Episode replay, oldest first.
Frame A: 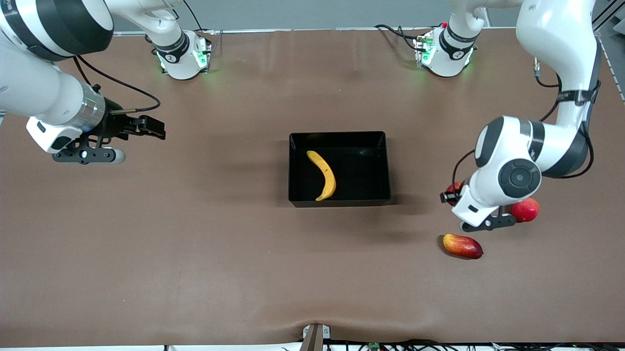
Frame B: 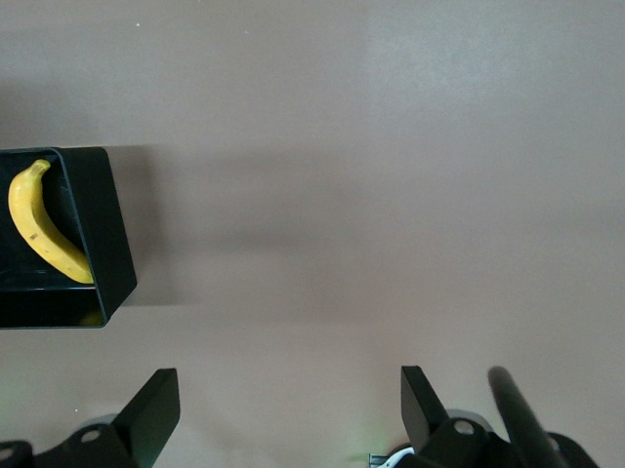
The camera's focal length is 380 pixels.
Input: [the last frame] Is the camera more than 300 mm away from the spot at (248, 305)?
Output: Yes
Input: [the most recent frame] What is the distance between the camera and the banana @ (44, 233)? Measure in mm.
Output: Approx. 535 mm
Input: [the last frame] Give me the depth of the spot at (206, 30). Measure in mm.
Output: Approx. 472 mm
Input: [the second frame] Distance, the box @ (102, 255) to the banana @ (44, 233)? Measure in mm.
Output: Approx. 114 mm
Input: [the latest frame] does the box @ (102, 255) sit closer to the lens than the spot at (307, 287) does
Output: Yes
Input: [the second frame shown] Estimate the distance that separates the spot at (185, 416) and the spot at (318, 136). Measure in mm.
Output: Approx. 552 mm
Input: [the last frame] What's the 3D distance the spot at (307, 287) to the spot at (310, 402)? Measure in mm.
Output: Approx. 222 mm
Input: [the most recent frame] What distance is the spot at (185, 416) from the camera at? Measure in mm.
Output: Approx. 686 mm
